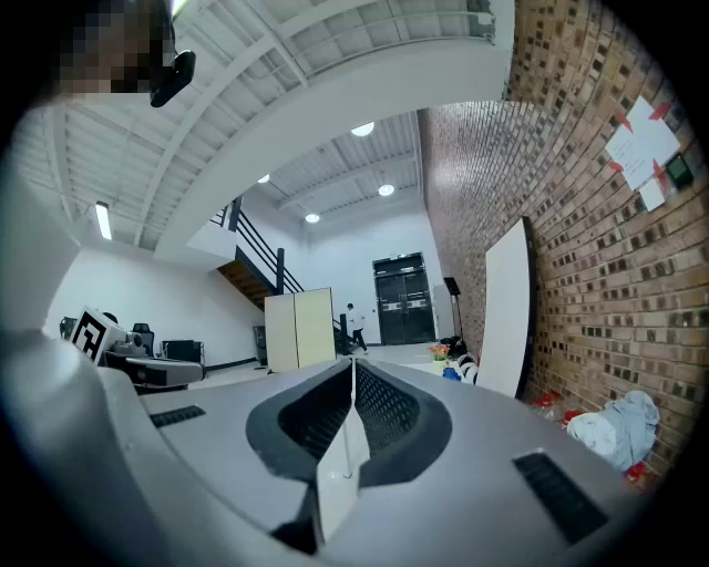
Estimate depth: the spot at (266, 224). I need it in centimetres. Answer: Close to 553.6 cm.
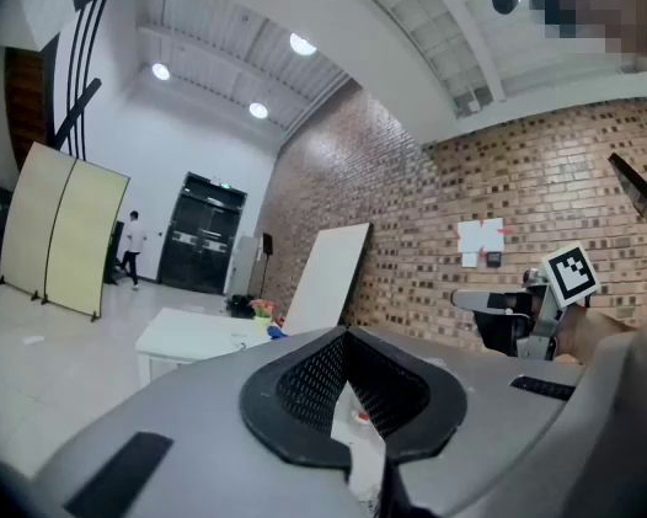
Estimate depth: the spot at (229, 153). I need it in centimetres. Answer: Close to 519.5 cm.
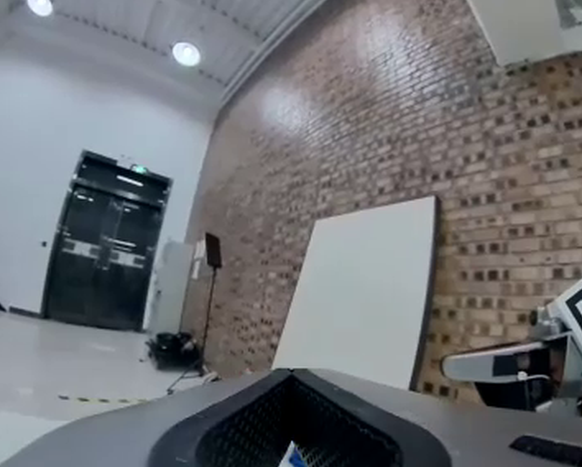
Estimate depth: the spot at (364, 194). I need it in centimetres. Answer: Close to 164.9 cm.
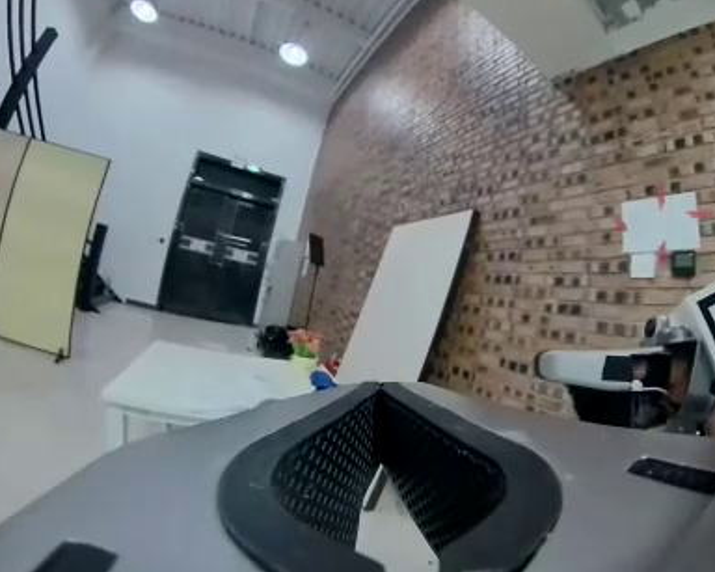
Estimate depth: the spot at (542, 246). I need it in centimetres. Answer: Close to 119.5 cm.
